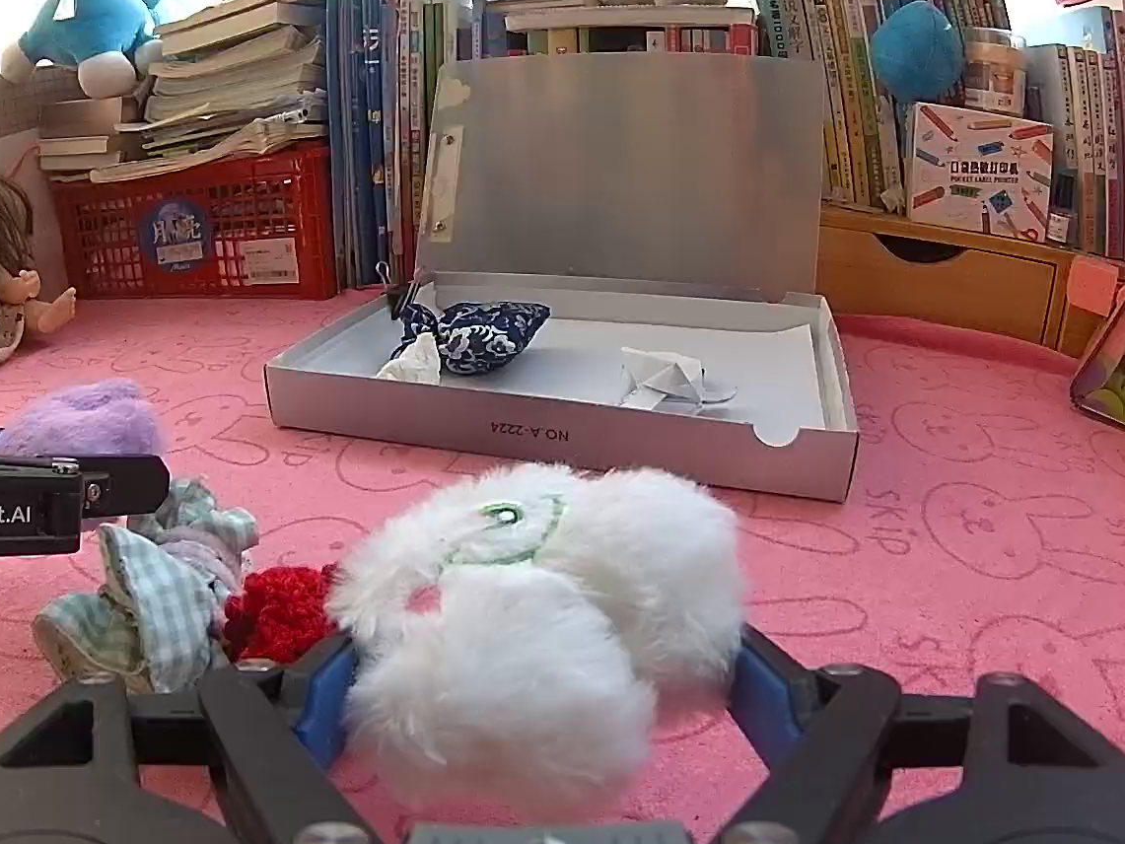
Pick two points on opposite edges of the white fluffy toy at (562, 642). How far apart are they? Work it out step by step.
Physical size ~ 6.4 cm
Opposite edges: (355, 642), (738, 642)
Size in pixels = 738 - 355 = 383 px
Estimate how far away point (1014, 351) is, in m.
0.474
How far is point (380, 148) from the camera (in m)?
0.585
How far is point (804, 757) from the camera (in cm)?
7.1
